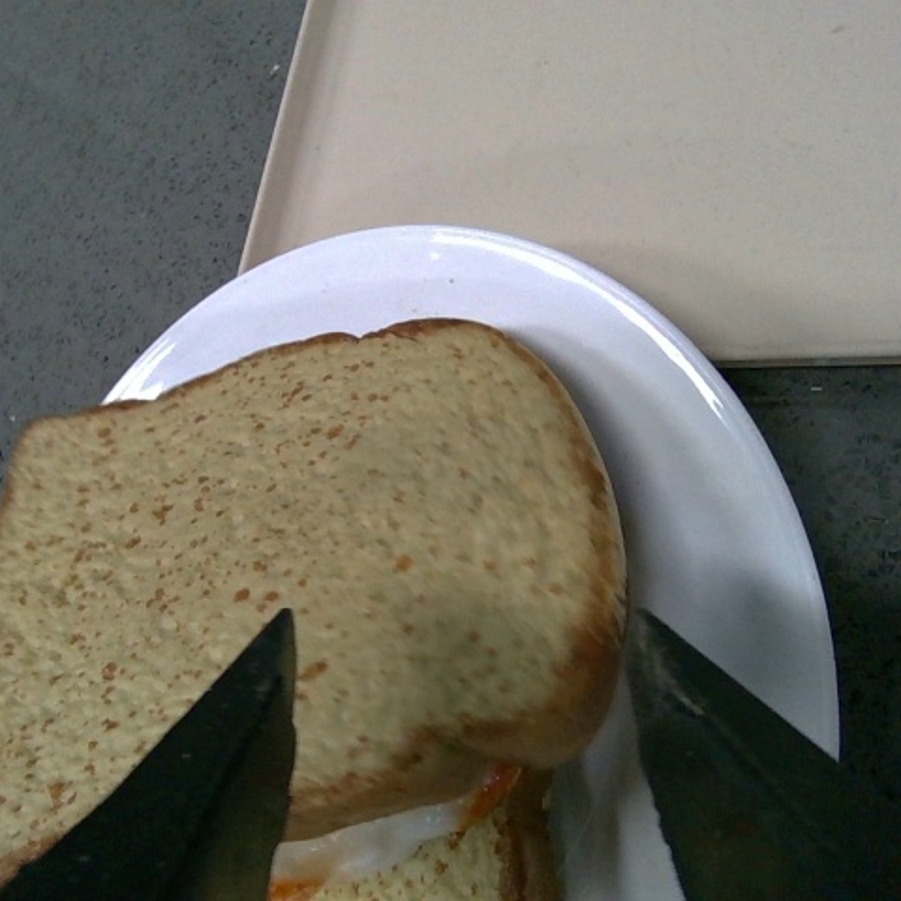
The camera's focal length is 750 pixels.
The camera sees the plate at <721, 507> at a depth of 13.7 centimeters.
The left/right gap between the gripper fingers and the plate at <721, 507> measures 5.4 centimeters right.
